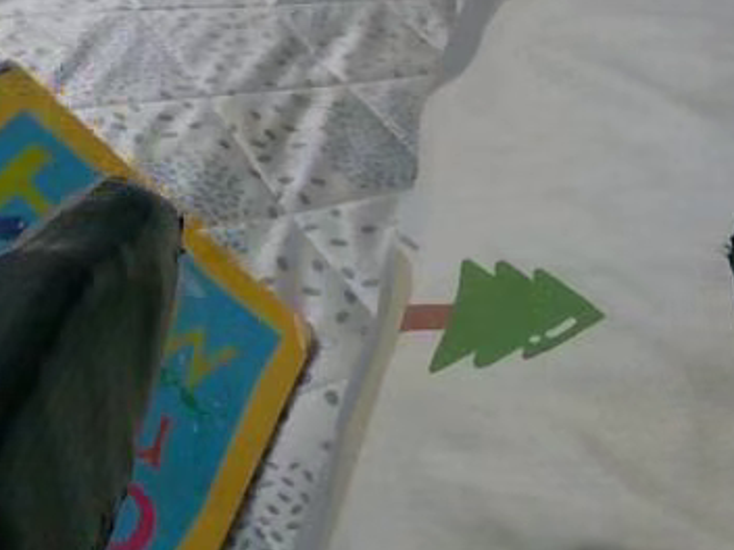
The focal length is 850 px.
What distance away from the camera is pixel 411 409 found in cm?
23.0

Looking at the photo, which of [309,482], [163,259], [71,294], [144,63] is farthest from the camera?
[144,63]

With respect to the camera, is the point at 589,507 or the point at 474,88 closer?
the point at 589,507

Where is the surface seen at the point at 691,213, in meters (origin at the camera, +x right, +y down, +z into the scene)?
(0.093, -0.018, 0.239)

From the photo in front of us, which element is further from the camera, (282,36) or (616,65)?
(282,36)

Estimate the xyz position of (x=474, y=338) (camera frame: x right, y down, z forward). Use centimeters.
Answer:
(2.9, 1.7, 23.5)

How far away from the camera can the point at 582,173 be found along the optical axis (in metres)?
0.27

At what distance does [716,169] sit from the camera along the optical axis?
24.9cm

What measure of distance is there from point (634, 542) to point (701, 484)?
0.02 metres

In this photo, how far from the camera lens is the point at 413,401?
0.23 metres

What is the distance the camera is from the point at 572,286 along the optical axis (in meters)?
0.23

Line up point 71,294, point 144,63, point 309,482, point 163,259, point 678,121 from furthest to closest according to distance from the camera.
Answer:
point 144,63 → point 309,482 → point 678,121 → point 163,259 → point 71,294

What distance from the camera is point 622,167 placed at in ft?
0.86

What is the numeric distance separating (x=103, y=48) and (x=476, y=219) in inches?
11.89

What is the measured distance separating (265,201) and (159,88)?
0.11m

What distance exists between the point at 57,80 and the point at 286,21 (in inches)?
6.69

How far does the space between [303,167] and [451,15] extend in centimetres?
25.0

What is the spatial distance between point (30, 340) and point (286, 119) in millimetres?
420

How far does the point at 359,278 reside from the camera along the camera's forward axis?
39.3cm

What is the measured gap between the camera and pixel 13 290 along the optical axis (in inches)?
2.73

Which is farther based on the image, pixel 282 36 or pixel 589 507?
pixel 282 36

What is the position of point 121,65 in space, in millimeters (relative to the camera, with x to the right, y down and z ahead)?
(-138, -118, 473)

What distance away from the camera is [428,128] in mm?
346
